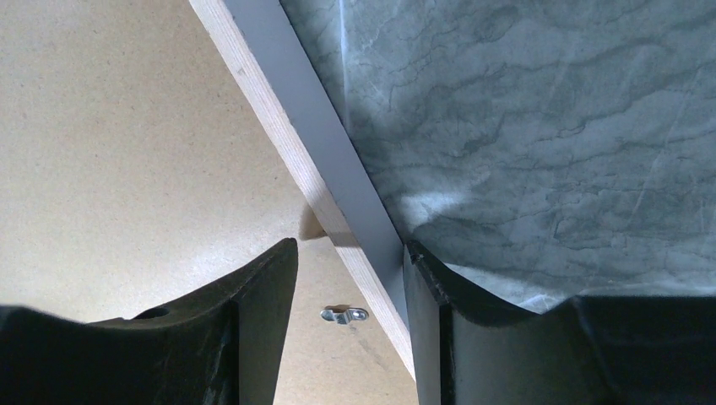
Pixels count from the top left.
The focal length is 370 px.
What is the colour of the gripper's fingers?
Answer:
The gripper's fingers are black.
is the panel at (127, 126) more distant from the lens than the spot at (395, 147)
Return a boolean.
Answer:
True
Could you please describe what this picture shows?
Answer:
The picture shows a black two-fingered gripper at a strip with a grey face and a pale edge, which runs diagonally between a tan surface and a wrinkled blue-grey surface, with a small silver metal piece nearby.
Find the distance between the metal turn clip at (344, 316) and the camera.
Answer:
Approx. 19.3 cm
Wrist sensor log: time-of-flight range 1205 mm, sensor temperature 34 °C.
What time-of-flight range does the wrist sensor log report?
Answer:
1205 mm.
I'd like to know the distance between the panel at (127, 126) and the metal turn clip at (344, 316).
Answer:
Approx. 14.7 cm
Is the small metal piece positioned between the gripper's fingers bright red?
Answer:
No, it is silver.
